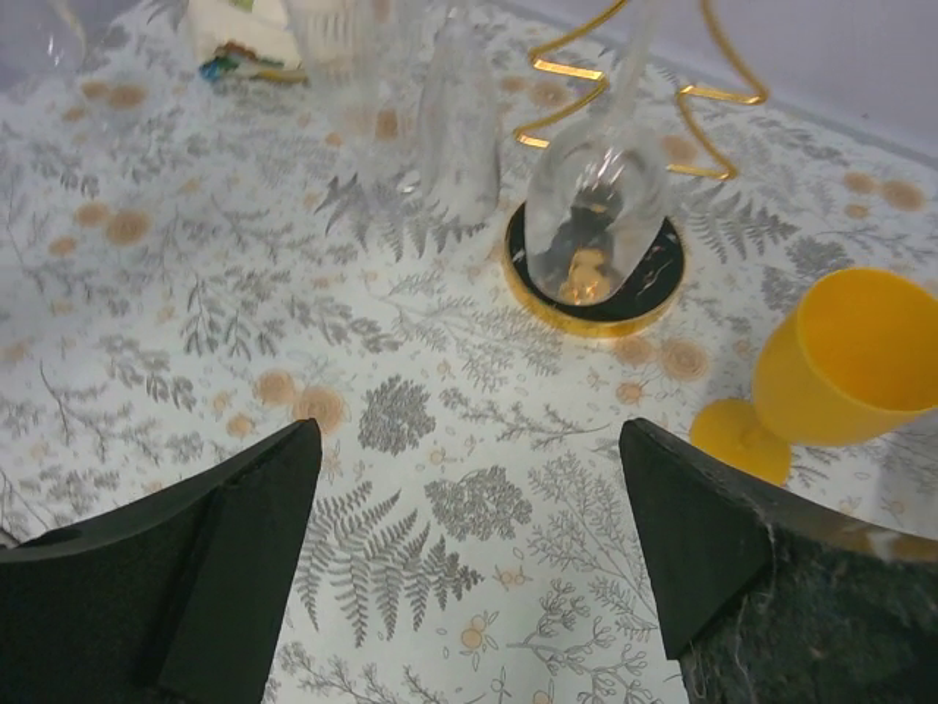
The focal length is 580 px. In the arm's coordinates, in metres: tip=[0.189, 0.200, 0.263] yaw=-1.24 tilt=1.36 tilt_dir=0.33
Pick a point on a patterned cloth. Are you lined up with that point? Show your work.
Patterned cloth: pixel (202, 297)
Going straight down, the gripper lands at: (472, 571)
Gap right in the picture ≈ -0.227 m
Gap up in the picture ≈ 0.216 m
Picture right, in the arm's axes = (cos(yaw), sin(yaw)) = (cos(-1.24), sin(-1.24)) = (0.325, -0.946)
Picture up, in the arm's axes = (-sin(yaw), cos(yaw)) = (0.946, 0.325)
Move = gap right × picture right + gap up × picture up = -0.227 × (0.325, -0.946) + 0.216 × (0.946, 0.325) = (0.131, 0.285) m
New position = tip + move = (0.189, 0.200) + (0.131, 0.285) = (0.320, 0.485) m
Length of the move = √(0.131² + 0.285²) = 0.314 m
Lined up (within 0.02 m)? 0.314 ≥ 0.02, so no
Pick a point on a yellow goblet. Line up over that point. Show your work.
Yellow goblet: pixel (871, 367)
Going straight down, the gripper lands at: (472, 571)
Gap right in the picture ≈ 0.223 m
Gap up in the picture ≈ 0.092 m
Picture right, in the arm's axes = (cos(yaw), sin(yaw)) = (cos(-1.24), sin(-1.24)) = (0.325, -0.946)
Picture up, in the arm's axes = (-sin(yaw), cos(yaw)) = (0.946, 0.325)
Move = gap right × picture right + gap up × picture up = 0.223 × (0.325, -0.946) + 0.092 × (0.946, 0.325) = (0.160, -0.181) m
New position = tip + move = (0.189, 0.200) + (0.160, -0.181) = (0.349, 0.019) m
Length of the move = √(0.160² + (-0.181)²) = 0.242 m
Lined up to begin with (within 0.02 m)? 0.242 ≥ 0.02, so no
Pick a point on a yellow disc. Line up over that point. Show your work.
Yellow disc: pixel (727, 431)
Going straight down, the gripper lands at: (472, 571)
Gap right in the picture ≈ 0.192 m
Gap up in the picture ≈ 0.099 m
Picture right, in the arm's axes = (cos(yaw), sin(yaw)) = (cos(-1.24), sin(-1.24)) = (0.325, -0.946)
Picture up, in the arm's axes = (-sin(yaw), cos(yaw)) = (0.946, 0.325)
Move = gap right × picture right + gap up × picture up = 0.192 × (0.325, -0.946) + 0.099 × (0.946, 0.325) = (0.156, -0.149) m
New position = tip + move = (0.189, 0.200) + (0.156, -0.149) = (0.345, 0.051) m
Length of the move = √(0.156² + (-0.149)²) = 0.216 m
Lined up to begin with (within 0.02 m)? 0.216 ≥ 0.02, so no
